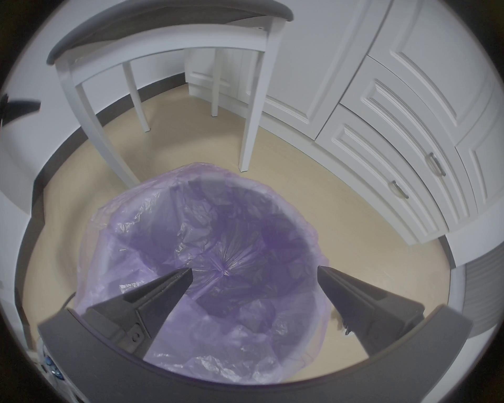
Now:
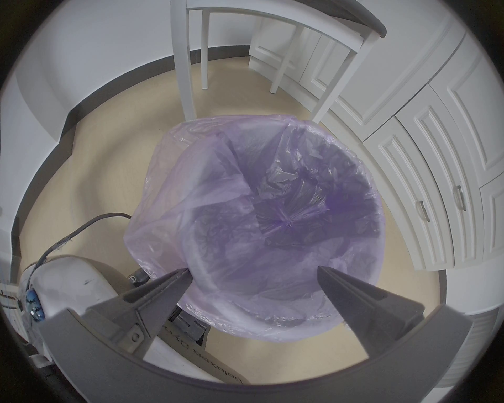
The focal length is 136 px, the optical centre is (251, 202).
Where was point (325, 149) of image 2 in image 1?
[229, 194]
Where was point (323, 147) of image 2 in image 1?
[227, 192]
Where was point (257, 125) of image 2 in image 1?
[143, 202]
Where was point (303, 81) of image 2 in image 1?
[241, 96]
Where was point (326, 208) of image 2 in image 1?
[264, 244]
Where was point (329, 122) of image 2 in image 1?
[276, 129]
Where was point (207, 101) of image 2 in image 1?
[150, 144]
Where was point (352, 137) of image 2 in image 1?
[303, 138]
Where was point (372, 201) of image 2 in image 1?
[301, 240]
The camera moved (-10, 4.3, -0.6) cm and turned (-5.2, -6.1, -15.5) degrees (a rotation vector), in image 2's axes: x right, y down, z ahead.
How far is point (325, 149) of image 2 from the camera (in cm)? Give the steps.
In image 1: (229, 194)
Lens distortion: too large to triangulate
Estimated depth ~ 16.2 cm
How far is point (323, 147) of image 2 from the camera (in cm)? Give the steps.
In image 1: (227, 192)
Lens distortion: too large to triangulate
Estimated depth ~ 16.1 cm
